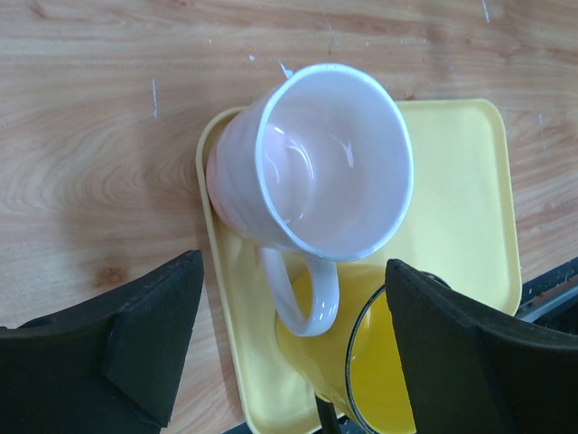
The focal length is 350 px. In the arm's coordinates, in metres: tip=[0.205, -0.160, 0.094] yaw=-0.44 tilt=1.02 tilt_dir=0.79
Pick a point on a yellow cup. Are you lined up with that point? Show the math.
Yellow cup: at (388, 380)
Spot straight below the gripper: (230, 255)
Offset right in the image ≈ 0.094 m
Offset up in the image ≈ -0.077 m
Image right, in the arm's axes = (cos(yaw), sin(yaw)) = (cos(-0.44), sin(-0.44)) = (0.905, -0.426)
Image up, in the arm's axes = (-sin(yaw), cos(yaw)) = (0.426, 0.905)
Move = offset right × image right + offset up × image up = 0.094 × (0.905, -0.426) + (-0.077) × (0.426, 0.905) = (0.052, -0.110) m
Goal = tip + move = (0.205, -0.160) + (0.052, -0.110) = (0.257, -0.270) m
Length of the move = √(0.052² + (-0.110)²) = 0.122 m
Lined up (within 0.02 m)? 0.122 ≥ 0.02, so no
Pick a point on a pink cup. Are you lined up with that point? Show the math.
Pink cup: at (316, 163)
Spot straight below the gripper: (230, 255)
Offset right in the image ≈ 0.052 m
Offset up in the image ≈ 0.063 m
Image right, in the arm's axes = (cos(yaw), sin(yaw)) = (cos(-0.44), sin(-0.44)) = (0.905, -0.426)
Image up, in the arm's axes = (-sin(yaw), cos(yaw)) = (0.426, 0.905)
Move = offset right × image right + offset up × image up = 0.052 × (0.905, -0.426) + 0.063 × (0.426, 0.905) = (0.074, 0.035) m
Goal = tip + move = (0.205, -0.160) + (0.074, 0.035) = (0.279, -0.125) m
Length of the move = √(0.074² + 0.035²) = 0.082 m
Lined up (within 0.02 m)? 0.082 ≥ 0.02, so no
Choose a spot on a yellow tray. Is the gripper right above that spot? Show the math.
Yellow tray: at (470, 208)
Spot straight below the gripper: (230, 255)
Offset right in the image ≈ 0.237 m
Offset up in the image ≈ 0.046 m
Image right, in the arm's axes = (cos(yaw), sin(yaw)) = (cos(-0.44), sin(-0.44)) = (0.905, -0.426)
Image up, in the arm's axes = (-sin(yaw), cos(yaw)) = (0.426, 0.905)
Move = offset right × image right + offset up × image up = 0.237 × (0.905, -0.426) + 0.046 × (0.426, 0.905) = (0.234, -0.059) m
Goal = tip + move = (0.205, -0.160) + (0.234, -0.059) = (0.439, -0.219) m
Length of the move = √(0.234² + (-0.059)²) = 0.241 m
Lined up (within 0.02 m)? 0.241 ≥ 0.02, so no
